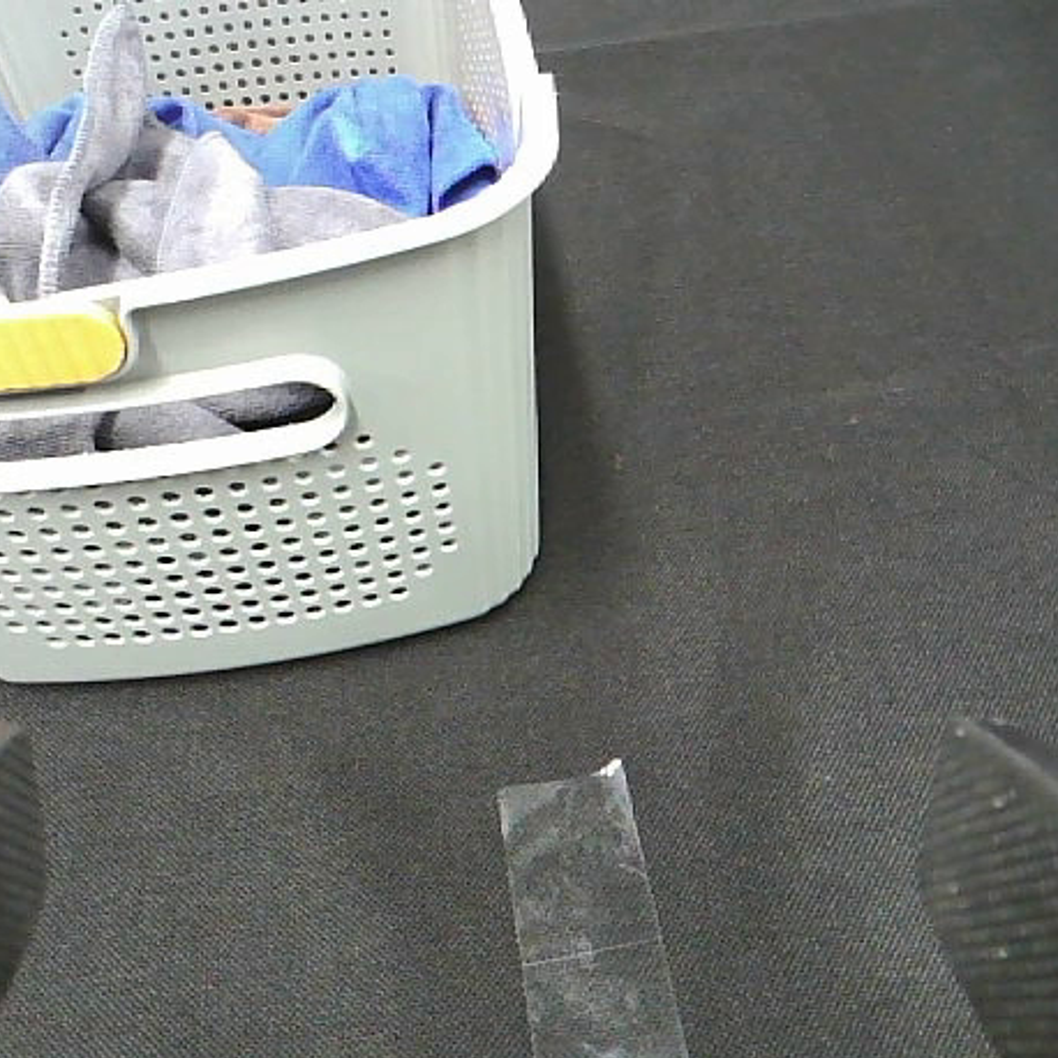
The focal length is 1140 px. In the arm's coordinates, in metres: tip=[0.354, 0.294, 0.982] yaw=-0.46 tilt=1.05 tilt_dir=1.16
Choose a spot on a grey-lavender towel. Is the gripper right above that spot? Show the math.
Grey-lavender towel: pixel (192, 213)
Spot straight below the gripper: below the image
Offset right in the image ≈ -0.123 m
Offset up in the image ≈ 0.322 m
Image right, in the arm's axes = (cos(yaw), sin(yaw)) = (cos(-0.46), sin(-0.46)) = (0.896, -0.444)
Image up, in the arm's axes = (-sin(yaw), cos(yaw)) = (0.444, 0.896)
Move = offset right × image right + offset up × image up = -0.123 × (0.896, -0.444) + 0.322 × (0.444, 0.896) = (0.033, 0.343) m
New position = tip + move = (0.354, 0.294) + (0.033, 0.343) = (0.387, 0.637) m
Length of the move = √(0.033² + 0.343²) = 0.345 m
Lined up (within 0.02 m)? 0.345 ≥ 0.02, so no
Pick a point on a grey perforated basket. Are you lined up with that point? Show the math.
Grey perforated basket: pixel (215, 544)
Spot straight below the gripper: below the image
Offset right in the image ≈ -0.096 m
Offset up in the image ≈ 0.171 m
Image right, in the arm's axes = (cos(yaw), sin(yaw)) = (cos(-0.46), sin(-0.46)) = (0.896, -0.444)
Image up, in the arm's axes = (-sin(yaw), cos(yaw)) = (0.444, 0.896)
Move = offset right × image right + offset up × image up = -0.096 × (0.896, -0.444) + 0.171 × (0.444, 0.896) = (-0.010, 0.196) m
New position = tip + move = (0.354, 0.294) + (-0.010, 0.196) = (0.344, 0.490) m
Length of the move = √((-0.010)² + 0.196²) = 0.196 m
Lined up (within 0.02 m)? 0.196 ≥ 0.02, so no
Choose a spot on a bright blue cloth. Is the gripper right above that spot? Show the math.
Bright blue cloth: pixel (377, 128)
Spot straight below the gripper: below the image
Offset right in the image ≈ -0.057 m
Offset up in the image ≈ 0.400 m
Image right, in the arm's axes = (cos(yaw), sin(yaw)) = (cos(-0.46), sin(-0.46)) = (0.896, -0.444)
Image up, in the arm's axes = (-sin(yaw), cos(yaw)) = (0.444, 0.896)
Move = offset right × image right + offset up × image up = -0.057 × (0.896, -0.444) + 0.400 × (0.444, 0.896) = (0.127, 0.384) m
New position = tip + move = (0.354, 0.294) + (0.127, 0.384) = (0.481, 0.678) m
Length of the move = √(0.127² + 0.384²) = 0.404 m
Lined up (within 0.02 m)? 0.404 ≥ 0.02, so no
